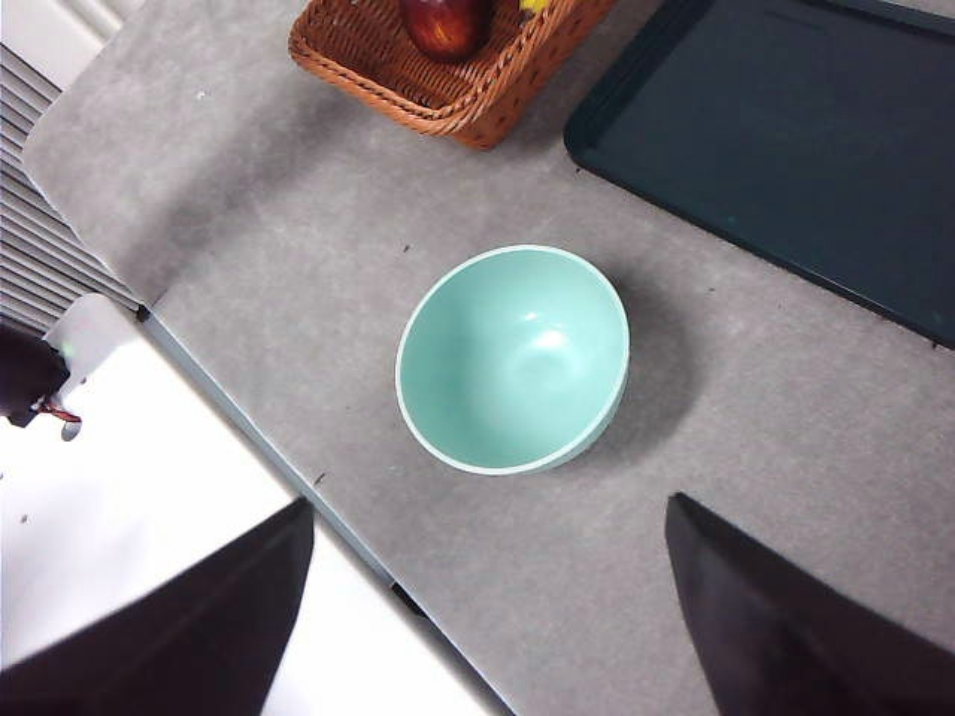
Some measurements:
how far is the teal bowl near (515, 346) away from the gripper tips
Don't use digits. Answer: twenty-six centimetres
